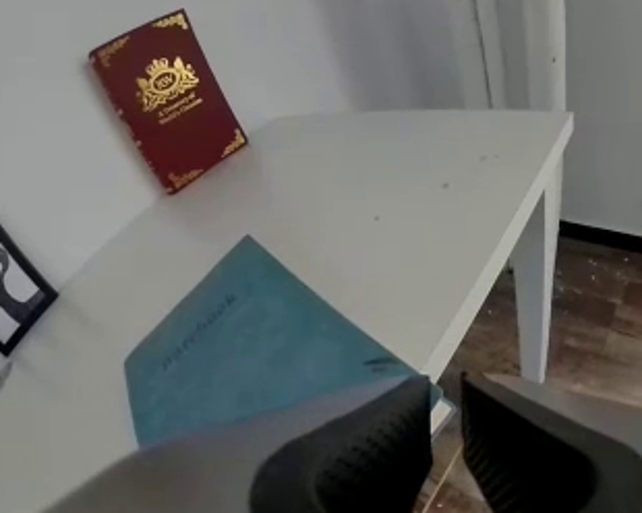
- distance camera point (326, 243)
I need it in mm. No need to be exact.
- ~263 mm
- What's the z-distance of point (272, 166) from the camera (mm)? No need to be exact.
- ~455 mm
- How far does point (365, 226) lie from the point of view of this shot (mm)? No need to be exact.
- ~254 mm
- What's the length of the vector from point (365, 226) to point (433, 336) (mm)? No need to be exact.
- ~119 mm
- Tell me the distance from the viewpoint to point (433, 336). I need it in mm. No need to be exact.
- ~160 mm
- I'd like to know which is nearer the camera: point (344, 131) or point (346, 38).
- point (344, 131)
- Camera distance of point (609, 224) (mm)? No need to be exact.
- ~680 mm
